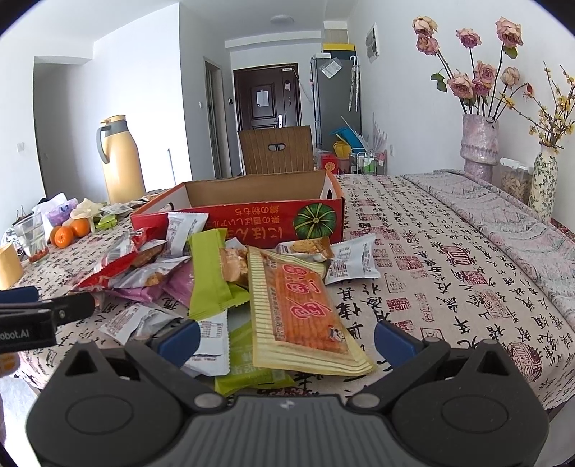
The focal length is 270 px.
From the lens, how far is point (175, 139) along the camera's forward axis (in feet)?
8.504

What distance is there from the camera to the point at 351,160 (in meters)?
2.250

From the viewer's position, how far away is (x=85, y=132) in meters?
2.472

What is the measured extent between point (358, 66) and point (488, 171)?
271.7cm

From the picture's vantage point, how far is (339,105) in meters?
2.750

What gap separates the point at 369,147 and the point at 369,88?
25.44 inches

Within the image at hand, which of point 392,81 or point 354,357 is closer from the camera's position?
point 354,357

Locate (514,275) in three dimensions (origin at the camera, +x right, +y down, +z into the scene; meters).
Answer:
(0.302, 0.021, 0.261)

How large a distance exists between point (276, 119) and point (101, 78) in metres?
3.127

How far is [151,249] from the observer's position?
32.5 cm

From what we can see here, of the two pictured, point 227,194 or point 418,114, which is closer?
point 227,194

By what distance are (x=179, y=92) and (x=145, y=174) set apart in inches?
41.74

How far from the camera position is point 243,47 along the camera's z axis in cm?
358.0

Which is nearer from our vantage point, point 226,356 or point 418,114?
point 226,356

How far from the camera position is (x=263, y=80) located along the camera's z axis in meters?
4.039

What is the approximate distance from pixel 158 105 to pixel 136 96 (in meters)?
0.369

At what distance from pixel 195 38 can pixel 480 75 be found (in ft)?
11.462

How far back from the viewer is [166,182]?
2.826 meters

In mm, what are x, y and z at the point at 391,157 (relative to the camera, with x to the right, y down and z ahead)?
(811, -804, 1890)

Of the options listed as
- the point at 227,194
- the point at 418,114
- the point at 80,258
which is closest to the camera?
the point at 80,258

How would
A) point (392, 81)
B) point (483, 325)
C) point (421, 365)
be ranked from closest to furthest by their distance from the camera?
point (421, 365) → point (483, 325) → point (392, 81)

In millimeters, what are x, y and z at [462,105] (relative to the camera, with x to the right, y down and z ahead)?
(528, -468, 580)

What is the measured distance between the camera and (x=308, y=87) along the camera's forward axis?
13.266 feet
